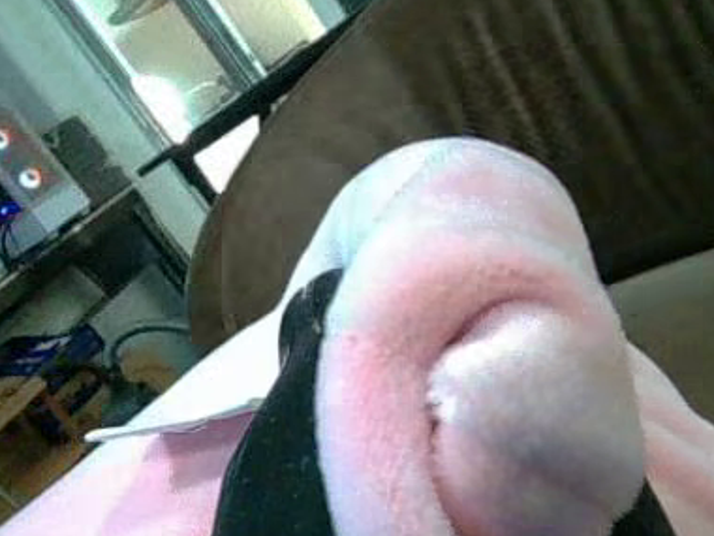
(1) What distance is the spot at pixel (543, 63) from the camera at, in millimetres? Format: JSON
Solution: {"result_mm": 666}
(2) Need the farther of the spot at pixel (645, 119) and the spot at pixel (357, 377) from the camera. Format: JSON
Solution: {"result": "spot at pixel (645, 119)"}
(3) For this image, determine the depth of the spot at pixel (262, 273). I need it in millimetres. Format: JSON
Solution: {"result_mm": 695}
